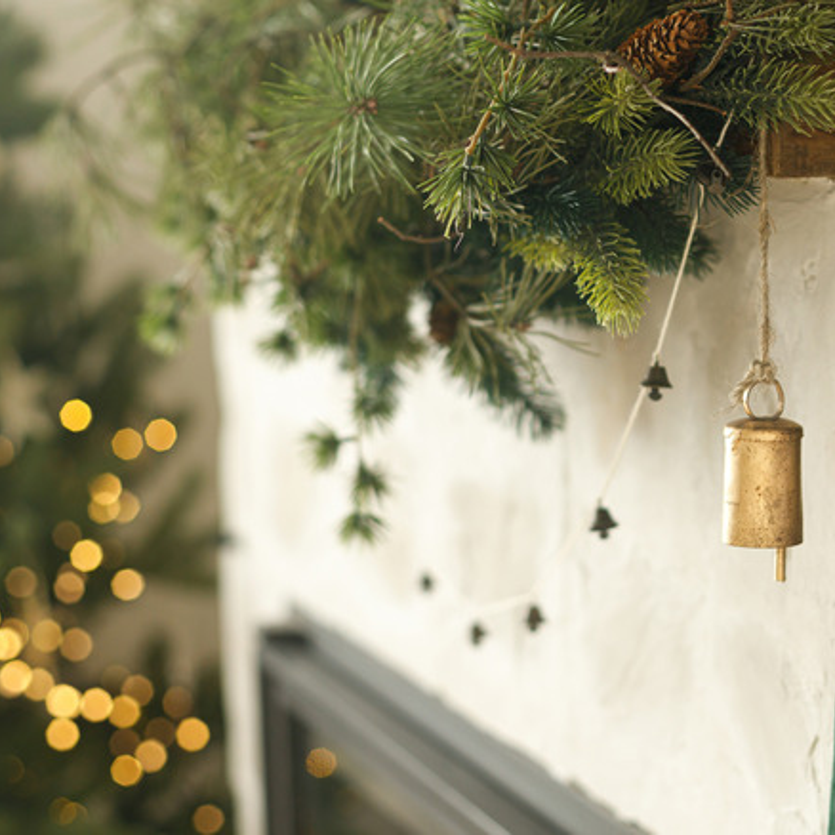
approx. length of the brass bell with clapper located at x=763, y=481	11.3 centimetres
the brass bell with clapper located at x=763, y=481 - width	4.4 centimetres
